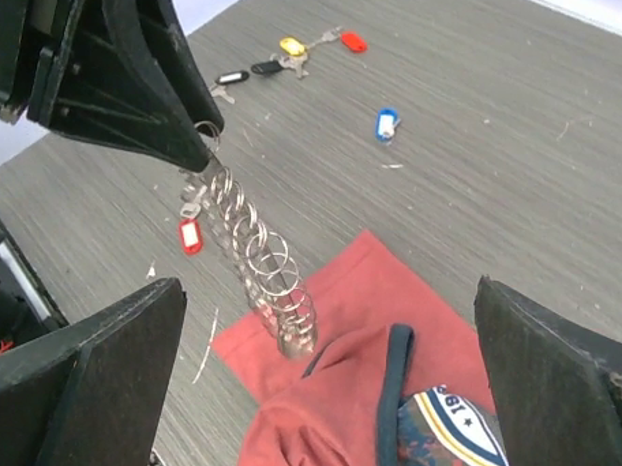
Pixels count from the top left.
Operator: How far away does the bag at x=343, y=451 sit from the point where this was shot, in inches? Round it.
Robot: 15
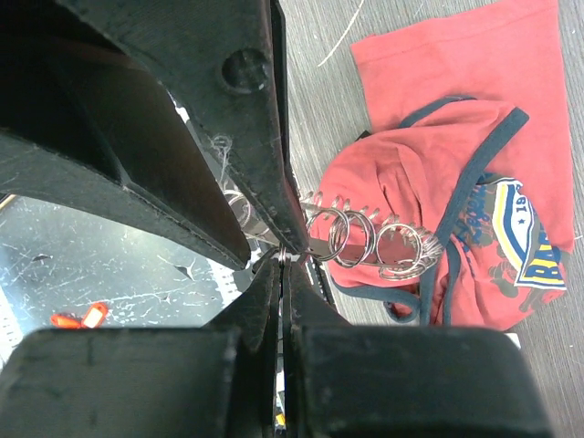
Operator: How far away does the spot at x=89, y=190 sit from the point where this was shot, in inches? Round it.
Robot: 3
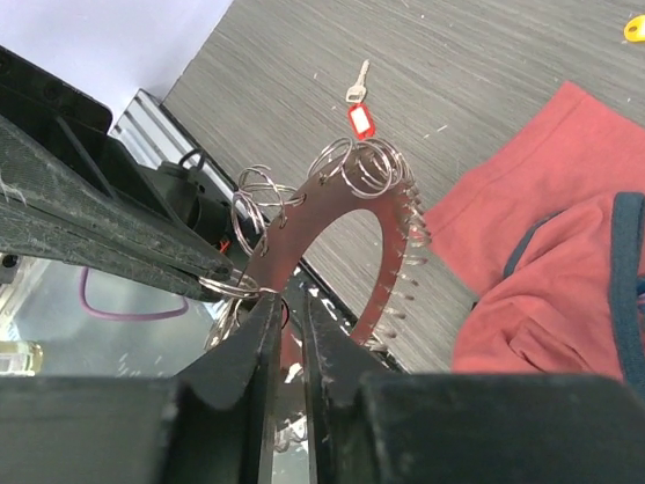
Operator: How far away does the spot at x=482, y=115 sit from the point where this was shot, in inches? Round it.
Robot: 18
